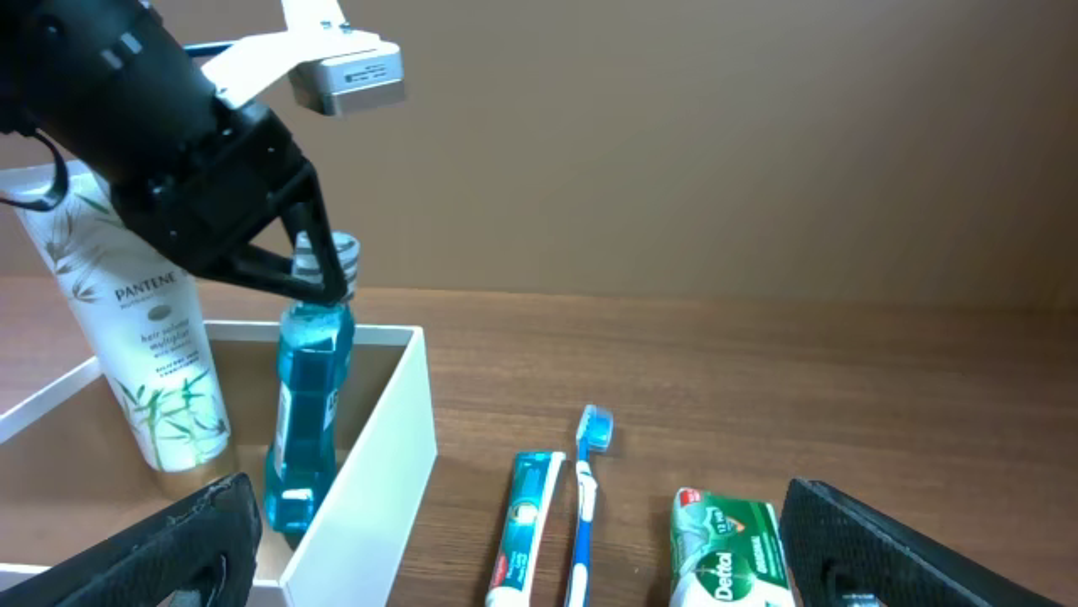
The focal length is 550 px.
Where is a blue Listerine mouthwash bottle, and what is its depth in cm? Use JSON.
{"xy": [315, 326], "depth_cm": 27.0}
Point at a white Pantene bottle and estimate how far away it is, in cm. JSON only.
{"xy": [128, 292], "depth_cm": 29.2}
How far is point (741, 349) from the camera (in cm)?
51.8
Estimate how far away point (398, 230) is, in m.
0.62
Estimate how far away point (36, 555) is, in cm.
28.5
